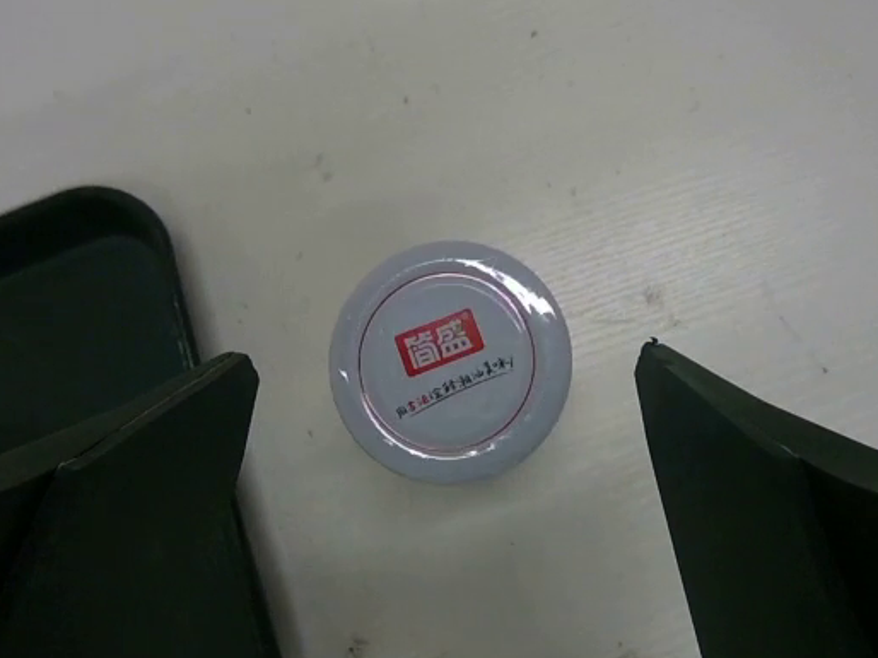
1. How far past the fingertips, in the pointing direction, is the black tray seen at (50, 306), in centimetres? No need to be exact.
9
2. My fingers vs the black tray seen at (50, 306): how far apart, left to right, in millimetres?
left 173
